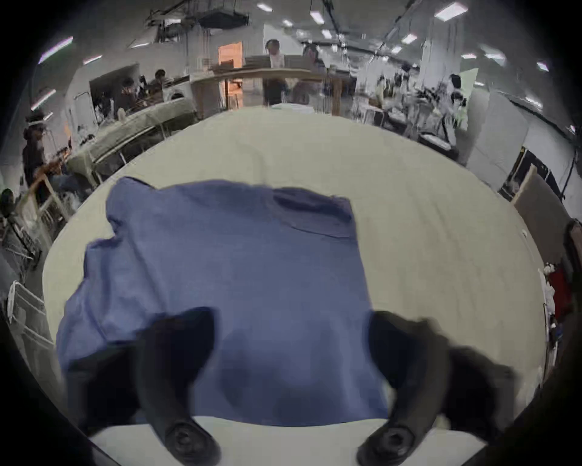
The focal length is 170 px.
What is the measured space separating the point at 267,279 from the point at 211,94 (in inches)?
100.54

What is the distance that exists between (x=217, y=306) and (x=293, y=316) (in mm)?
63

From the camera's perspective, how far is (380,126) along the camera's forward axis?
2.615m

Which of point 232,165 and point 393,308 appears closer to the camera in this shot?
point 393,308

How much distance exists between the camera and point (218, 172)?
0.997 ft

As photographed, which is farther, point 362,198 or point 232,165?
point 232,165

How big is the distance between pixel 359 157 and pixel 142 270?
1.561 ft

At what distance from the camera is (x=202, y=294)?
133mm

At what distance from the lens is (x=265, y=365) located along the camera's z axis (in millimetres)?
100

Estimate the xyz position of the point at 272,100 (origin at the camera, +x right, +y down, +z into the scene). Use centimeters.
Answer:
(-25.6, -176.2, 184.6)

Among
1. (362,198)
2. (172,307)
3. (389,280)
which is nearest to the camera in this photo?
(172,307)

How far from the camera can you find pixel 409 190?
1.009ft

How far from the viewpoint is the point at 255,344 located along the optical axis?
10.9cm

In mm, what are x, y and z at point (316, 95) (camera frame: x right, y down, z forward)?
(344, -1896, 1874)

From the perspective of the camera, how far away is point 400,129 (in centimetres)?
246.5

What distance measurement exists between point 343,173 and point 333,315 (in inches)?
10.87

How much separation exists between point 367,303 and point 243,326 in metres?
0.108

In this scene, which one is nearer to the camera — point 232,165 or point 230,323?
point 230,323

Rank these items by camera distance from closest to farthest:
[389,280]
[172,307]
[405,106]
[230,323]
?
[230,323]
[172,307]
[389,280]
[405,106]

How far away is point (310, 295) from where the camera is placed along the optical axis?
137mm

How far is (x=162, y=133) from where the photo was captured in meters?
1.125

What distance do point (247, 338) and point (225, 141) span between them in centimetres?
47.9

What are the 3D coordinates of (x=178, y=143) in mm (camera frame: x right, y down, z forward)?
(-363, -289, 431)
